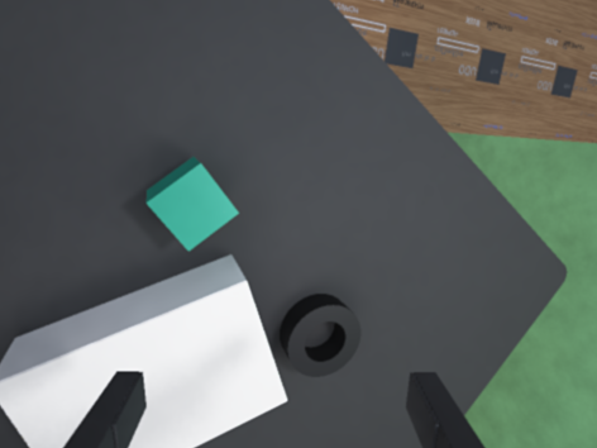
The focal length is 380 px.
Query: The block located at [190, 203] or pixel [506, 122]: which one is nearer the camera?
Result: The block located at [190, 203]
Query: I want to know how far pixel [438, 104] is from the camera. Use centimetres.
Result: 132.7 centimetres
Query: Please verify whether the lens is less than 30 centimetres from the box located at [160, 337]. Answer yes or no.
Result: Yes
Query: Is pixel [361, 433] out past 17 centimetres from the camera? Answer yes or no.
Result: Yes
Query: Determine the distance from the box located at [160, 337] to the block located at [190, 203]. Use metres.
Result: 0.073 metres
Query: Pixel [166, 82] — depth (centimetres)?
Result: 21.0 centimetres
